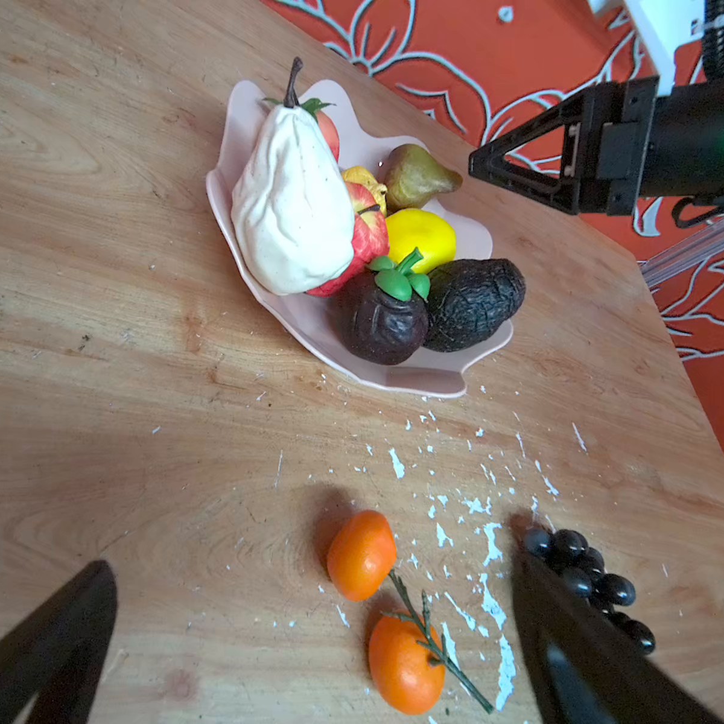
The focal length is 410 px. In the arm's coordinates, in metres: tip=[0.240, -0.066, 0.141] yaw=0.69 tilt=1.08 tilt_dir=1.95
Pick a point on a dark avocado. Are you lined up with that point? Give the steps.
Dark avocado: at (477, 288)
Spot straight below the gripper: (177, 592)
Offset right in the image ≈ 0.148 m
Offset up in the image ≈ 0.162 m
Image right, in the arm's axes = (cos(yaw), sin(yaw)) = (cos(0.69), sin(0.69)) = (0.771, 0.637)
Image up, in the arm's axes = (-sin(yaw), cos(yaw)) = (-0.637, 0.771)
Move = offset right · image right + offset up · image up = 0.148 · (0.771, 0.637) + 0.162 · (-0.637, 0.771) = (0.011, 0.219) m
Goal = tip + move = (0.240, -0.066) + (0.011, 0.219) = (0.251, 0.153) m
Length of the move = √(0.011² + 0.219²) = 0.219 m
Lined up (within 0.02 m)? 0.219 ≥ 0.02, so no
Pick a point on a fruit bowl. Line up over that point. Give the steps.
Fruit bowl: at (429, 373)
Spot straight below the gripper: (177, 592)
Offset right in the image ≈ 0.138 m
Offset up in the image ≈ 0.121 m
Image right, in the arm's axes = (cos(yaw), sin(yaw)) = (cos(0.69), sin(0.69)) = (0.771, 0.637)
Image up, in the arm's axes = (-sin(yaw), cos(yaw)) = (-0.637, 0.771)
Move = offset right · image right + offset up · image up = 0.138 · (0.771, 0.637) + 0.121 · (-0.637, 0.771) = (0.029, 0.181) m
Goal = tip + move = (0.240, -0.066) + (0.029, 0.181) = (0.269, 0.115) m
Length of the move = √(0.029² + 0.181²) = 0.183 m
Lined up before moving (within 0.02 m)? 0.183 ≥ 0.02, so no
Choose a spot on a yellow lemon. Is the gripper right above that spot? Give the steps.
Yellow lemon: at (417, 227)
Spot straight below the gripper: (177, 592)
Offset right in the image ≈ 0.128 m
Offset up in the image ≈ 0.224 m
Image right, in the arm's axes = (cos(yaw), sin(yaw)) = (cos(0.69), sin(0.69)) = (0.771, 0.637)
Image up, in the arm's axes = (-sin(yaw), cos(yaw)) = (-0.637, 0.771)
Move = offset right · image right + offset up · image up = 0.128 · (0.771, 0.637) + 0.224 · (-0.637, 0.771) = (-0.044, 0.254) m
Goal = tip + move = (0.240, -0.066) + (-0.044, 0.254) = (0.196, 0.188) m
Length of the move = √((-0.044)² + 0.254²) = 0.258 m
Lined up (within 0.02 m)? 0.258 ≥ 0.02, so no
